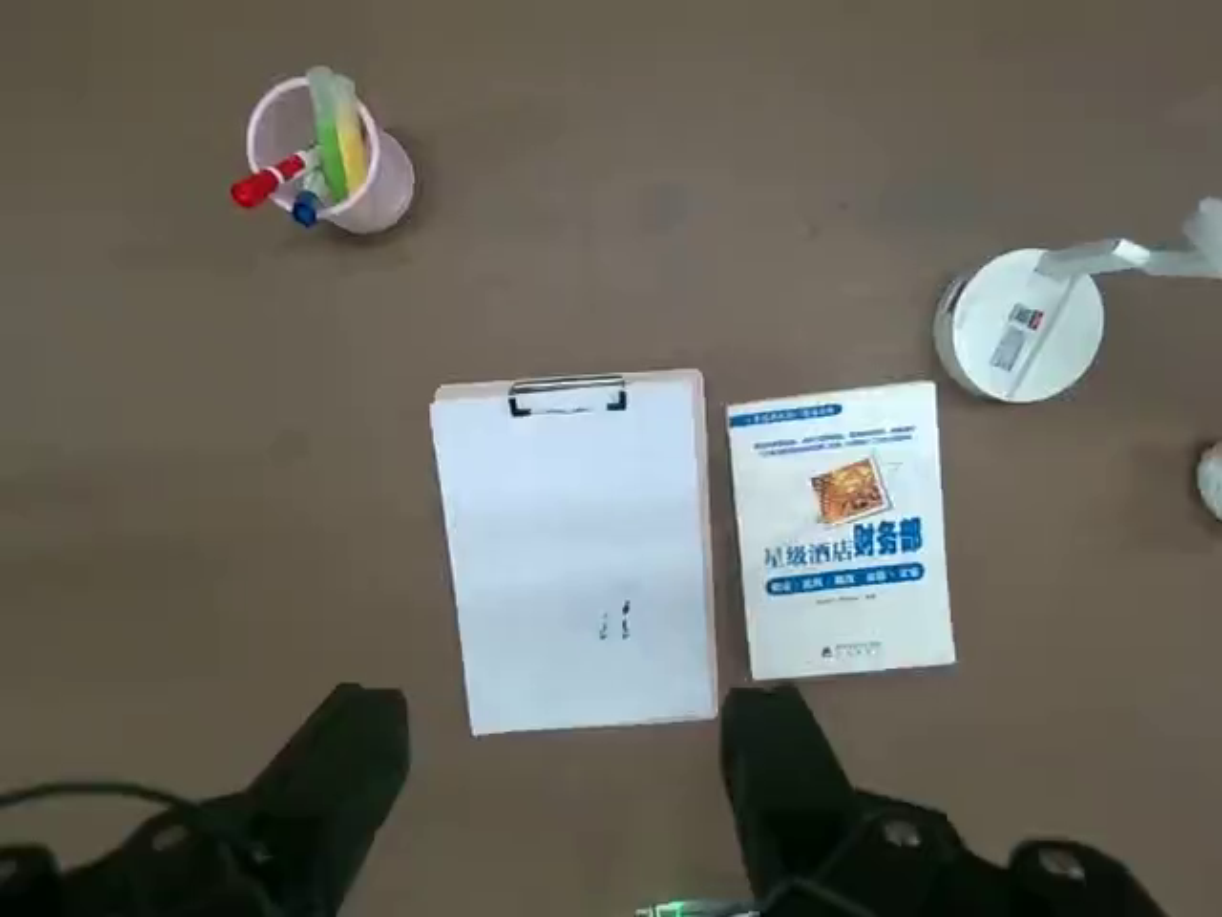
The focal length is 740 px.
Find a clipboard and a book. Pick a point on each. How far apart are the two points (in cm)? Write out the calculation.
Clipboard: at (569, 549), depth ≈ 62.8 cm
Book: at (839, 530), depth ≈ 61.3 cm
Difference in the image plane ≈ 22.5 cm
Depth difference = 62.8 - 61.3 = 1.5 cm
Distance = √(difference in the image plane² + depth difference²) = √(22.5² + 1.5²) = 22.5 cm
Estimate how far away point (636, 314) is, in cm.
60.2
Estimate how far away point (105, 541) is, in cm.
64.0
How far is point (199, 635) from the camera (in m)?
0.65
